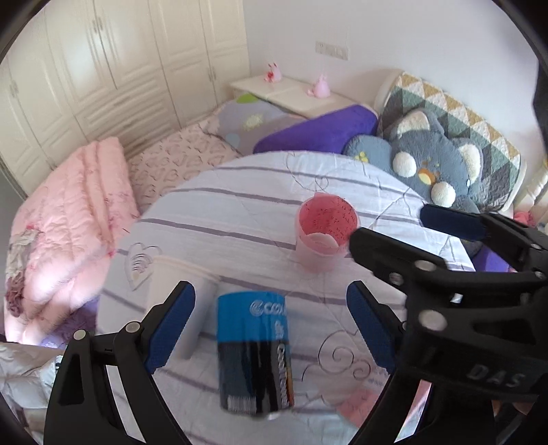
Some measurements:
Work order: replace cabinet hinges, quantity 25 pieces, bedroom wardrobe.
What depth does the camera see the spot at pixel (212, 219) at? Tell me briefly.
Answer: I'd say 28.5 centimeters.
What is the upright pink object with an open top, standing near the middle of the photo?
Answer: Cup
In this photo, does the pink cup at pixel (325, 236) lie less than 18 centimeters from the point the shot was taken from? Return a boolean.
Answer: false
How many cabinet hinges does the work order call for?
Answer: The work order calls for 25 cabinet hinges.
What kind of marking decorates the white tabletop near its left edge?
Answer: Grey swirls and scrolls
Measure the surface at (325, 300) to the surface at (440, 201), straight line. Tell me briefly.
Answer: Around 63.0 centimeters, point to point.
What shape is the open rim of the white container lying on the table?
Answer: Round
